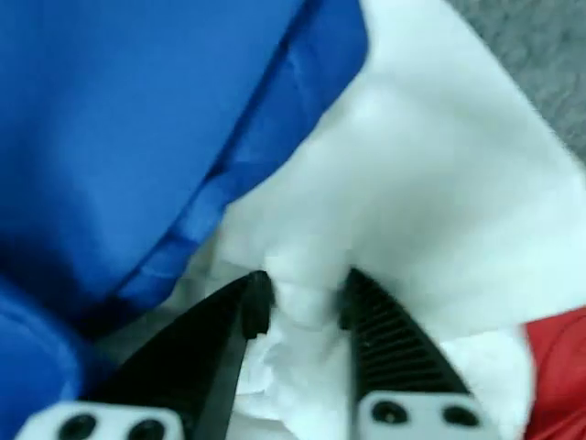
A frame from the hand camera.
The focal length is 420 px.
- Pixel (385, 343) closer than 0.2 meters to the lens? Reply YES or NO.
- YES
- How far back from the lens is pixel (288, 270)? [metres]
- 0.135 meters
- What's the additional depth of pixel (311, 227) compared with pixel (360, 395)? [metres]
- 0.048 meters
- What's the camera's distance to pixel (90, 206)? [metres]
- 0.109 meters
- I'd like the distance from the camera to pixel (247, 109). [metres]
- 0.106 meters
